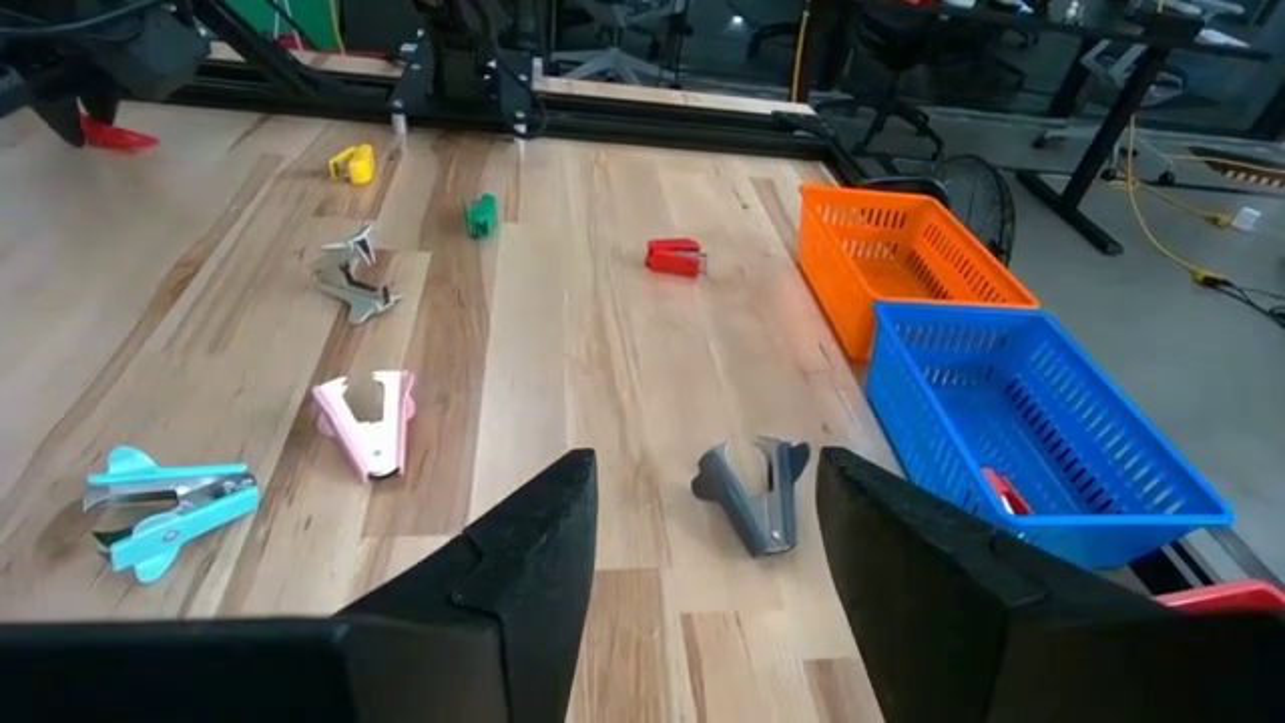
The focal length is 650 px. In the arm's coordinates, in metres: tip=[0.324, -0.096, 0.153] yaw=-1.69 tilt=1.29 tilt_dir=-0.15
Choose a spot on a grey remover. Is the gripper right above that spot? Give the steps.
Grey remover: at (757, 493)
Going straight down, the gripper lands: below the picture
Error right in the picture ≈ 0.060 m
Error up in the picture ≈ 0.144 m
Picture right, in the arm's axes = (cos(yaw), sin(yaw)) = (cos(-1.69), sin(-1.69)) = (-0.119, -0.993)
Picture up, in the arm's axes = (-sin(yaw), cos(yaw)) = (0.993, -0.119)
Move = error right × picture right + error up × picture up = 0.060 × (-0.119, -0.993) + 0.144 × (0.993, -0.119) = (0.136, -0.077) m
New position = tip + move = (0.324, -0.096) + (0.136, -0.077) = (0.460, -0.173) m
Length of the move = √(0.136² + (-0.077)²) = 0.156 m
Lined up (within 0.02 m)? 0.156 ≥ 0.02, so no
